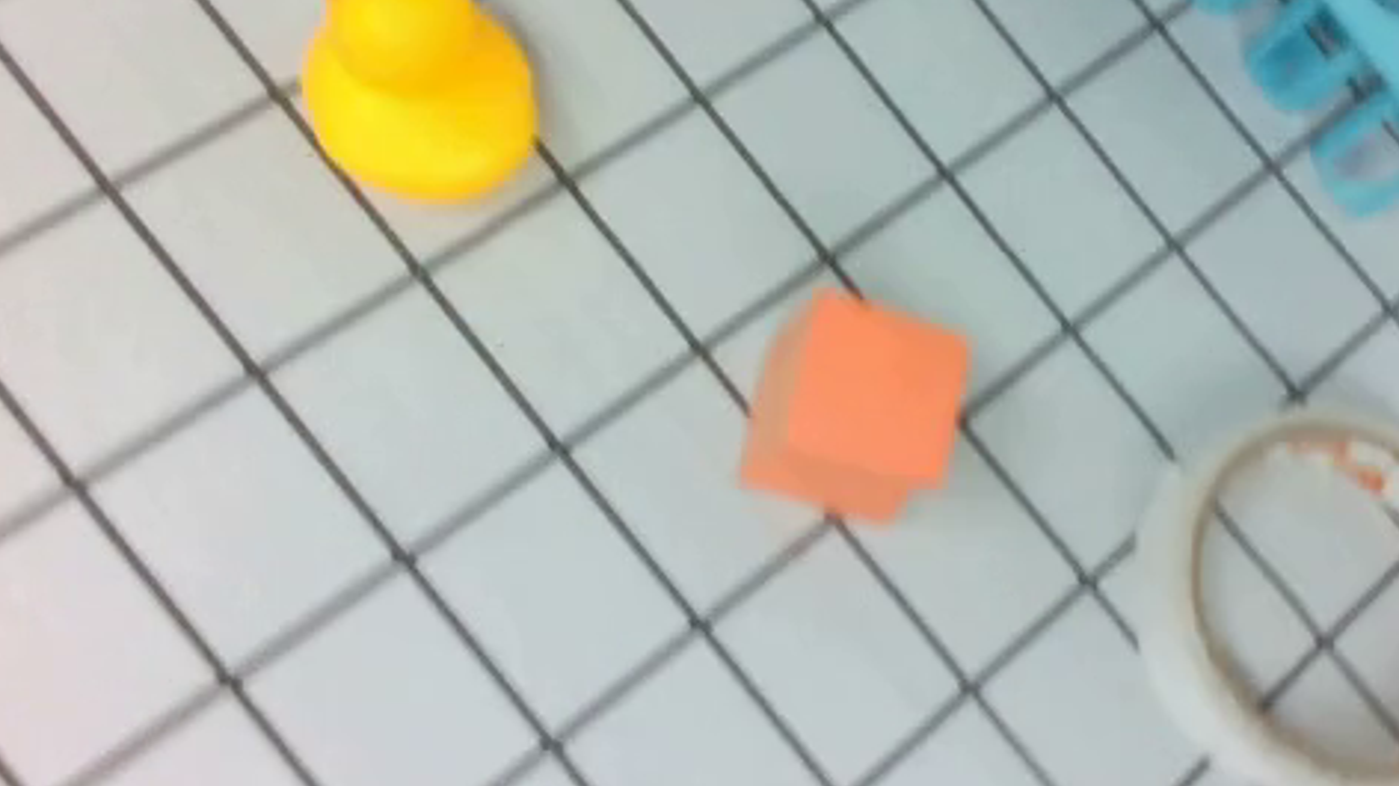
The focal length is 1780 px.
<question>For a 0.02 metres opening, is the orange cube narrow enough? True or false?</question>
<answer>false</answer>
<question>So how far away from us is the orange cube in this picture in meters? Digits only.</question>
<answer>0.37</answer>
